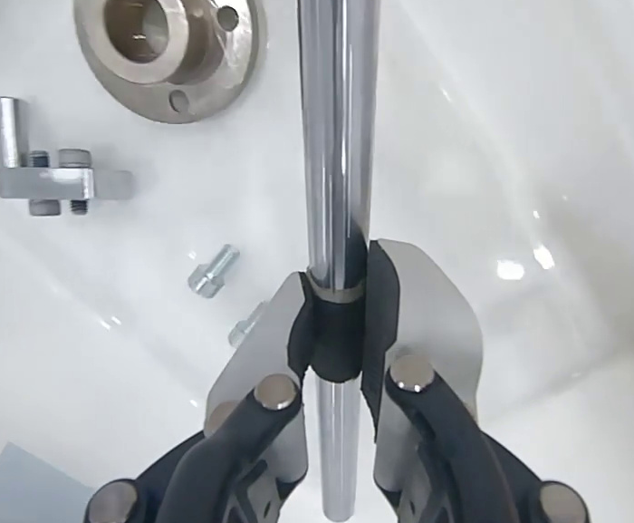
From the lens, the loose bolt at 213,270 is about 191 millimeters away.
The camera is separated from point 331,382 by 130 millimeters.
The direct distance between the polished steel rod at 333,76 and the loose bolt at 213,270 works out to 124 millimeters.
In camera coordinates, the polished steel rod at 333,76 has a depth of 84 millimeters.
